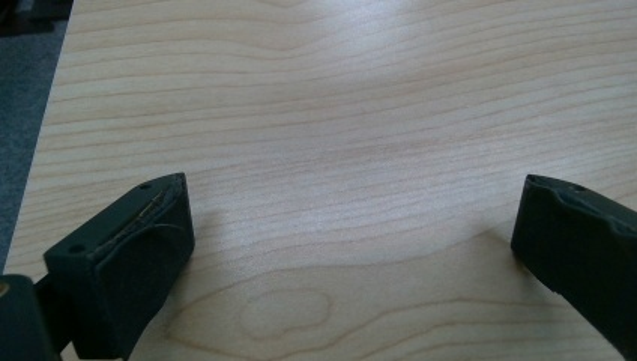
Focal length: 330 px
Point [582, 38] sits deeper in the scene than point [571, 208], by 6.5 cm.
Point [244, 158] sits deeper in the scene than point [120, 229], by 4.7 cm.
Measured point to point, point [317, 36] and point [582, 38] are 10.5 cm apart.
